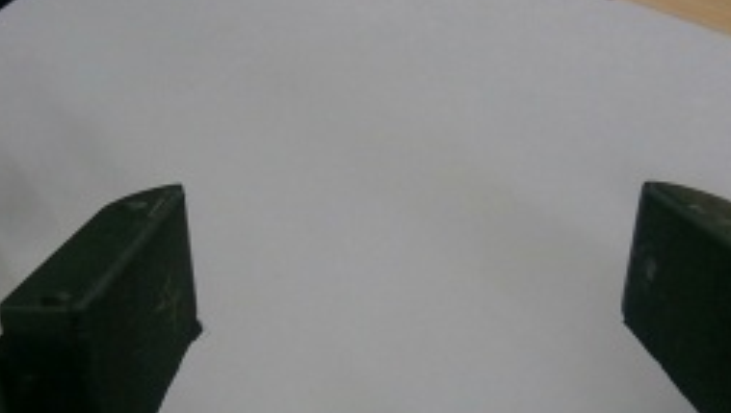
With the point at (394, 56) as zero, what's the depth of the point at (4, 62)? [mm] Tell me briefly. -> 104 mm farther.
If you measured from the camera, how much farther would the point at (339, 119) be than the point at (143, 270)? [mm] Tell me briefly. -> Roughly 266 mm.
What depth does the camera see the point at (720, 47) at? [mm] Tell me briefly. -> Its depth is about 313 mm.
